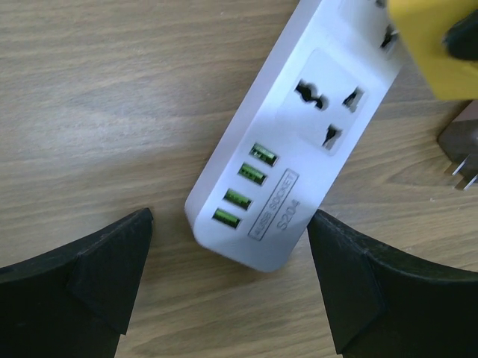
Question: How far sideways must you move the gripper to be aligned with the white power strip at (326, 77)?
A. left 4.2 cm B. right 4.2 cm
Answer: B.

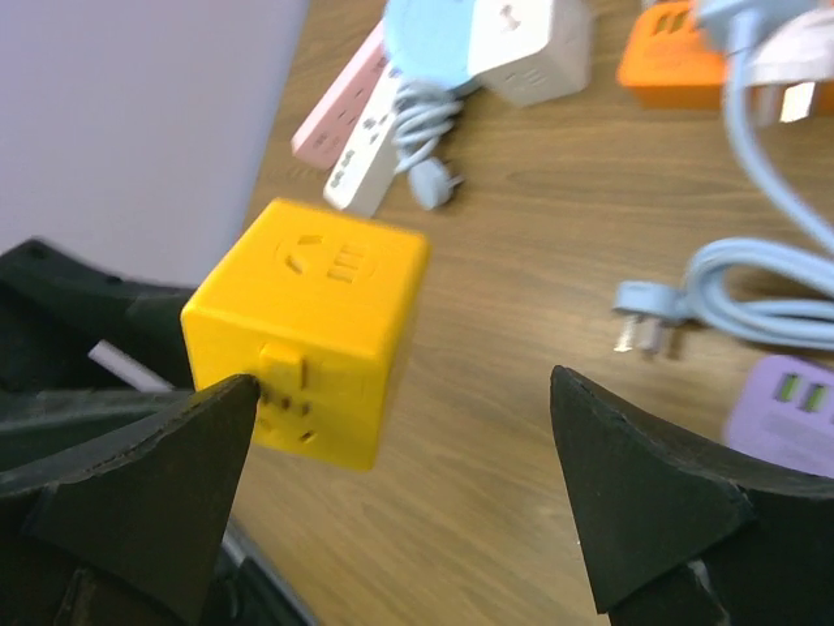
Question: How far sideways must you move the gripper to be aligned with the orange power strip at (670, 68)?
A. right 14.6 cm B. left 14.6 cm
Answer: A.

